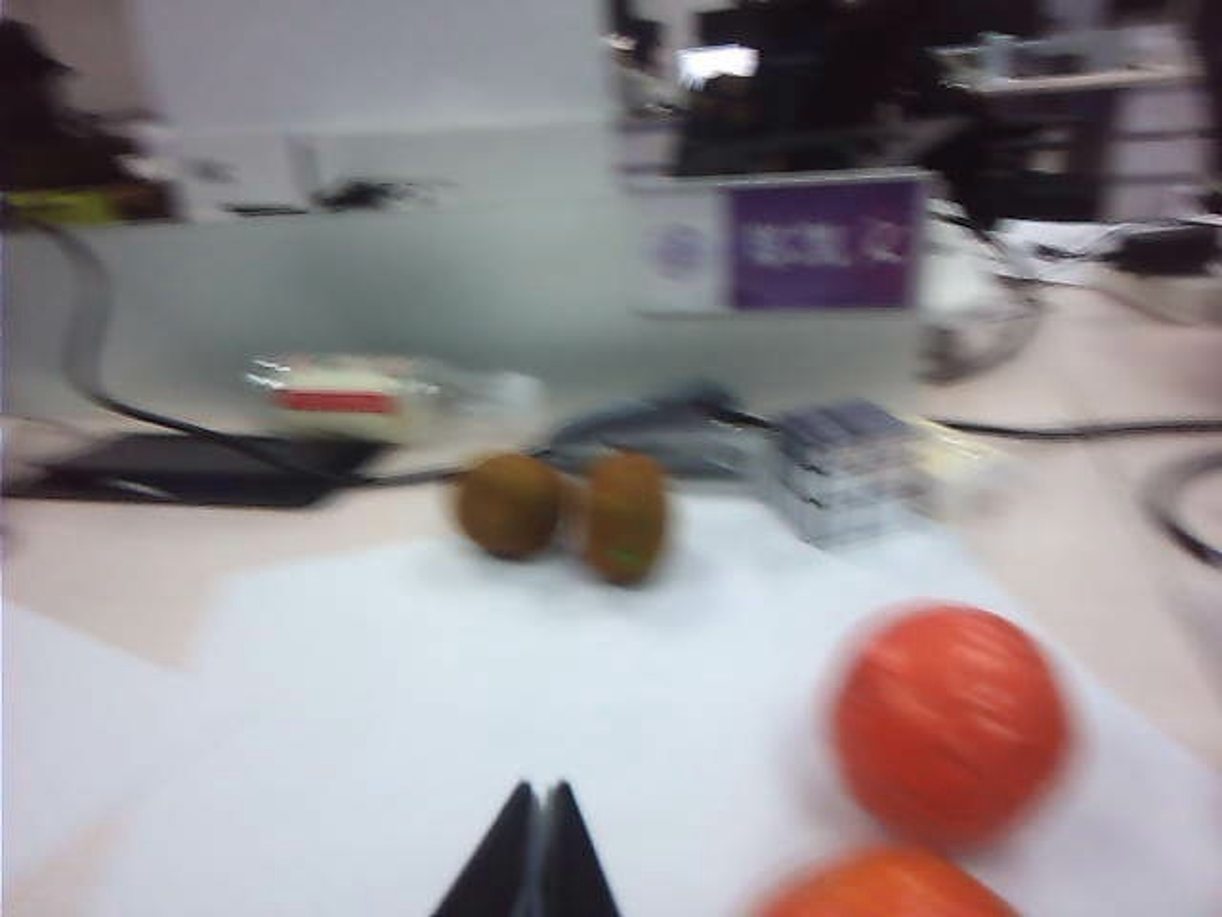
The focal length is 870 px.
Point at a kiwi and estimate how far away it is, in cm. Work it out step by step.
Location: (506, 505)
Endpoints: (508, 453), (508, 558)
Apparent span = 558 - 453 = 105 px
Actual span ≈ 5.7 cm
Distance = focal length · actual span / apparent span = 870 · 5.7 / 105 = 47.2 cm
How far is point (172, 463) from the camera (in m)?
0.62
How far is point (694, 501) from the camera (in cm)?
52.1
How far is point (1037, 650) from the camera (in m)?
0.27
